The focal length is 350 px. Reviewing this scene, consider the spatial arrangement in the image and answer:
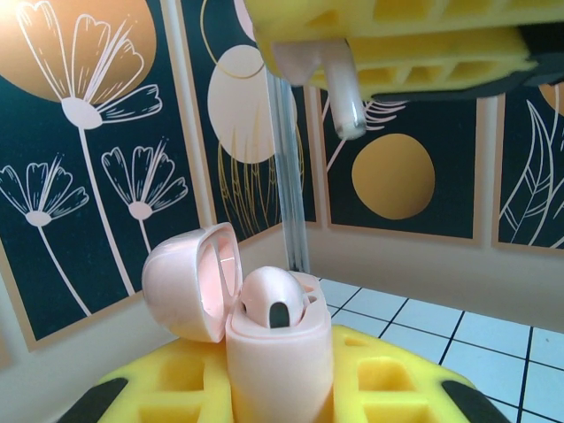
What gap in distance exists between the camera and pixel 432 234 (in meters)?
0.70

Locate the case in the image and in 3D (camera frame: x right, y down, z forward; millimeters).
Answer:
(280,353), at (0, 25, 62)

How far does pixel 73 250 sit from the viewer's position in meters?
0.51

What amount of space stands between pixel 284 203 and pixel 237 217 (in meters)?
0.16

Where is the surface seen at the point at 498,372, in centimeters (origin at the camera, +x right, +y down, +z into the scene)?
(30.0, 22.2, 48.0)

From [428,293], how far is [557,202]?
0.951ft

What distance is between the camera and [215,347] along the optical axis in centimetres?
7.8

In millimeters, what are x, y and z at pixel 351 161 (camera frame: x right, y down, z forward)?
(154, -110, 772)

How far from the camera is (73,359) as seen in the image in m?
0.52

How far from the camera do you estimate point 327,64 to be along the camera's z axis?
73 millimetres

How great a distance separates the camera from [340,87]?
0.07m

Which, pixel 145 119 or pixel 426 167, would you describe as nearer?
pixel 145 119

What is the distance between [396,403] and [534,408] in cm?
50.3

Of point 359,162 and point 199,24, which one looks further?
point 359,162

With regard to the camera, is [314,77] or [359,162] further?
[359,162]

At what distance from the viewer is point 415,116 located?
26.18 inches

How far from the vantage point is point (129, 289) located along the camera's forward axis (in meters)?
0.58

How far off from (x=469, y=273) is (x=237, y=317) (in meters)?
0.72
